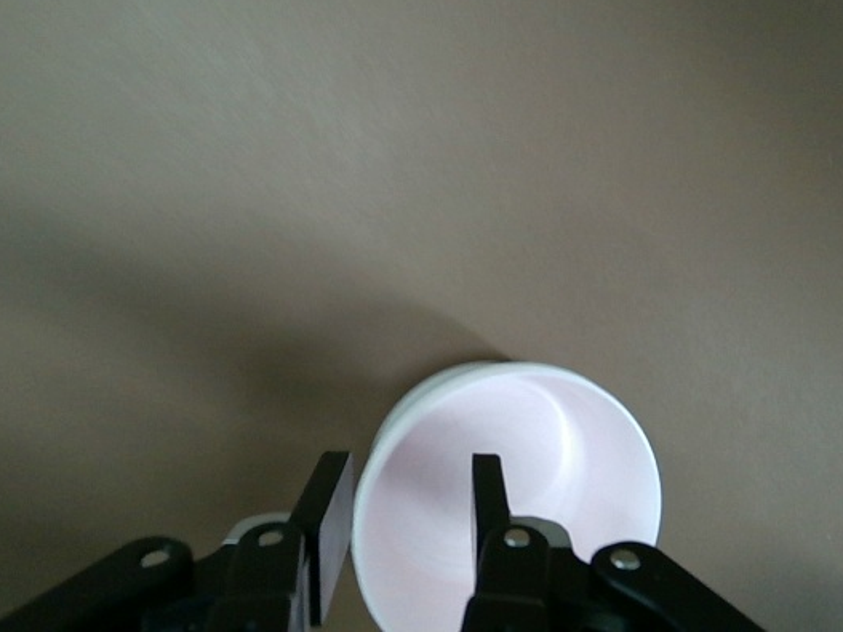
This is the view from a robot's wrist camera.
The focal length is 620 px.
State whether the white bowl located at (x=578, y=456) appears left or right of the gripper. right
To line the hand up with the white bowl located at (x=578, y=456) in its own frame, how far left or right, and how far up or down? right: 2.5 inches, down: 1.1 inches
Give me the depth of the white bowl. 10.0 inches
